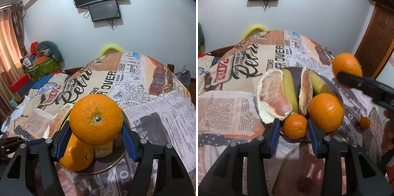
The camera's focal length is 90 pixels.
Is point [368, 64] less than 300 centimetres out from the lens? Yep.
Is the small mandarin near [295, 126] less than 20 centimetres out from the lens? Yep.
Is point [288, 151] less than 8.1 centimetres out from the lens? Nope.
